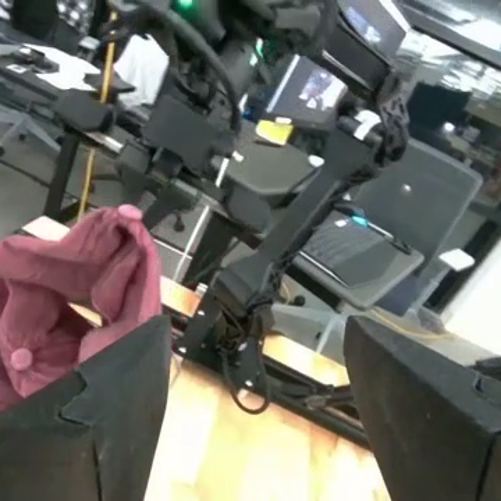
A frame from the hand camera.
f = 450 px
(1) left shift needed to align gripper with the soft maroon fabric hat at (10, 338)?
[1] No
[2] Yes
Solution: 2
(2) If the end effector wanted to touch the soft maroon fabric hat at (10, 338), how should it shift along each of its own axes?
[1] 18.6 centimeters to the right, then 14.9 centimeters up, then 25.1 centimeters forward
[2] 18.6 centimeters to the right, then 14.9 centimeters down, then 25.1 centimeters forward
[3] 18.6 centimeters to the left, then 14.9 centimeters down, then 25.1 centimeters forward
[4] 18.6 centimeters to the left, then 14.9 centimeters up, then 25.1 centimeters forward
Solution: 3
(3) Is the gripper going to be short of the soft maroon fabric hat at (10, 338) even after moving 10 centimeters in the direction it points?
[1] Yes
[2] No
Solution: 1
